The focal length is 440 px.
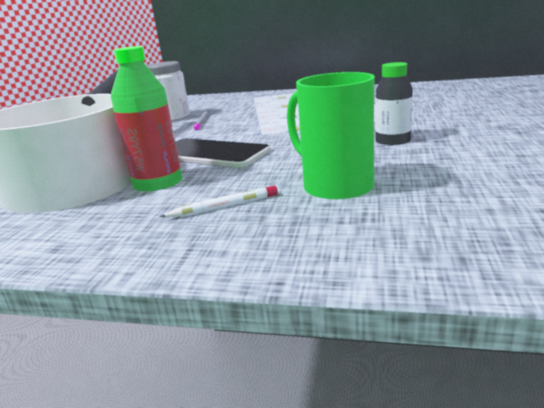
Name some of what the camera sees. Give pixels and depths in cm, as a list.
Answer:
- mug [334, 133]: 41.0 cm
- bottle [394, 106]: 55.1 cm
- pen [223, 202]: 44.0 cm
- phone [219, 152]: 58.9 cm

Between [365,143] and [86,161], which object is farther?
[86,161]

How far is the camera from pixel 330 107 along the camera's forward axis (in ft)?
1.31

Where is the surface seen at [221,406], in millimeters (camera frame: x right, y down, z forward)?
(-143, 574, 1240)

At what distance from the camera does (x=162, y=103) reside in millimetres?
484

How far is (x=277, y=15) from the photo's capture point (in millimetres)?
1047

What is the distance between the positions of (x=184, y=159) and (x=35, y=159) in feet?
0.61

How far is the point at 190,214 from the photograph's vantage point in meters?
0.43

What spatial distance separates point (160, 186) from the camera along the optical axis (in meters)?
0.51

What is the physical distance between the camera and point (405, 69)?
1.788 feet

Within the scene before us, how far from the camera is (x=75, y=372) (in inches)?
55.68

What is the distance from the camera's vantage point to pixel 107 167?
0.50 metres

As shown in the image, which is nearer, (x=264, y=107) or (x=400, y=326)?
(x=400, y=326)

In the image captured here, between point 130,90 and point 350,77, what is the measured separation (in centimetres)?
23.1

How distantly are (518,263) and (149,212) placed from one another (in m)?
0.34

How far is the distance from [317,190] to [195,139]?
28.1cm

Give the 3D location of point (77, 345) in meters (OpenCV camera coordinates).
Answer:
(-0.678, 0.495, 1.532)

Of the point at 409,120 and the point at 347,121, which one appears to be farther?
the point at 409,120
